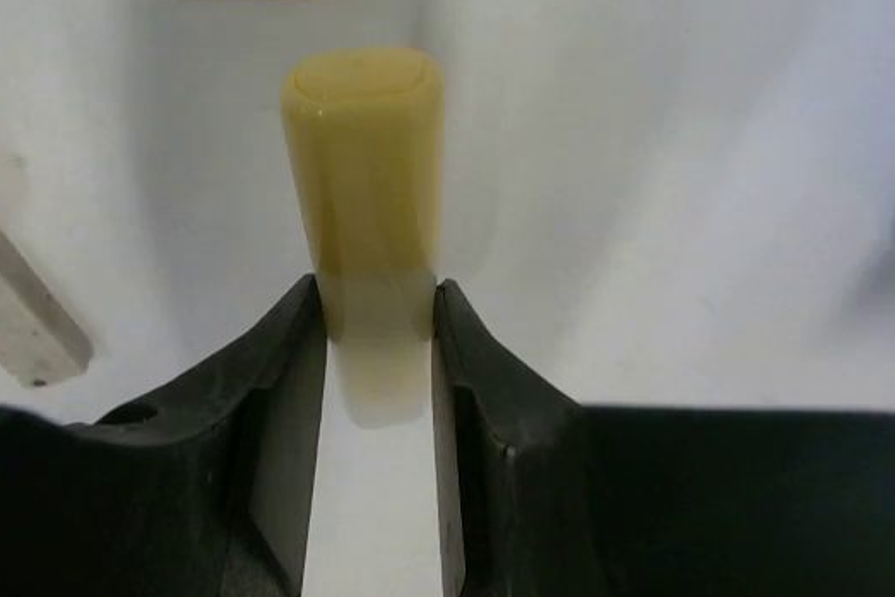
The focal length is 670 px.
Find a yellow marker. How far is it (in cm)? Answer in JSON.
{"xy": [361, 108], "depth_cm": 10.0}
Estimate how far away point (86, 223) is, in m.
0.18
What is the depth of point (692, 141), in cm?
18.3
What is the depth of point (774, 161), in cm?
19.1
